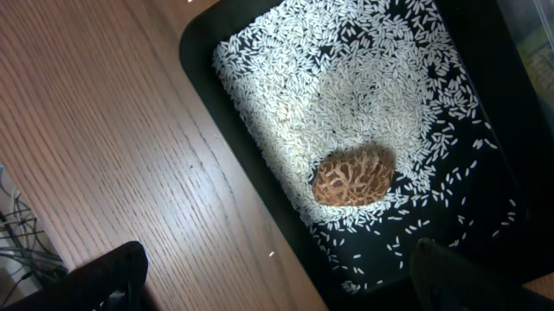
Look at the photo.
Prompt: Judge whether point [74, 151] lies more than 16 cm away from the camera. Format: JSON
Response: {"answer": true}

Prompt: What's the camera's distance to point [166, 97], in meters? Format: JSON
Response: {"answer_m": 0.231}

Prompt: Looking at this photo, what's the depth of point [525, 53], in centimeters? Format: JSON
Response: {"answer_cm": 19.6}

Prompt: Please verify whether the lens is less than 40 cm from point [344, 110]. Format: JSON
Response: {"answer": true}

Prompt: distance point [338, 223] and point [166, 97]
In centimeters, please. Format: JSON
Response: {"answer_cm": 17.8}

